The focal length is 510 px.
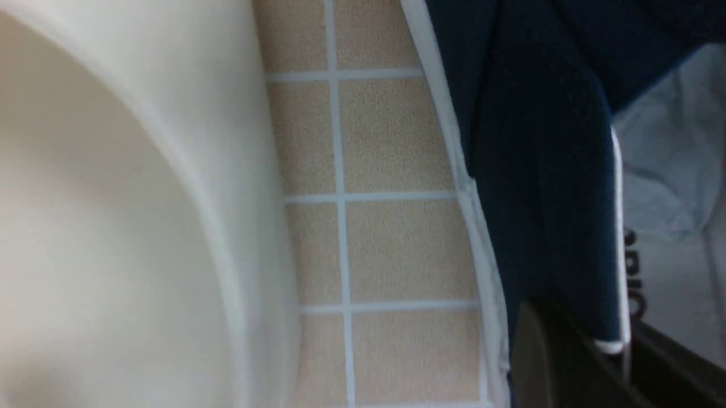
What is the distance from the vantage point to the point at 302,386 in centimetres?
18.8

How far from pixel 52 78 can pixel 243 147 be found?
0.056m

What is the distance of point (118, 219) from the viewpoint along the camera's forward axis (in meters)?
0.156

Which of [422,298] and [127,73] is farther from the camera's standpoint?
[422,298]

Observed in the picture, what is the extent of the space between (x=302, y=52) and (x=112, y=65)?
0.072 metres

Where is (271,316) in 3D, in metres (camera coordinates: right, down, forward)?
(-0.028, 0.032, 0.153)

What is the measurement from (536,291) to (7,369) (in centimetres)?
15.3

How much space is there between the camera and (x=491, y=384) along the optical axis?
0.188m

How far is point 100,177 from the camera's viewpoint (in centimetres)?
15.2

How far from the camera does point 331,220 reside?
0.577 feet

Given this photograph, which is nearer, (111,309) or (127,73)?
(127,73)

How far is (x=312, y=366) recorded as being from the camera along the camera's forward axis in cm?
18.6

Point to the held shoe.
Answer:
(548,196)

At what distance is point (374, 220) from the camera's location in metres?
0.176

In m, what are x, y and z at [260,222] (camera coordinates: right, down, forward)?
(-0.030, 0.003, 0.146)

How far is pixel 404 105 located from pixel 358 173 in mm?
27

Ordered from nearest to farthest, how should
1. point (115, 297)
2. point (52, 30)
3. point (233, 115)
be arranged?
point (52, 30), point (233, 115), point (115, 297)

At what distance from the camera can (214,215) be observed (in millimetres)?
128
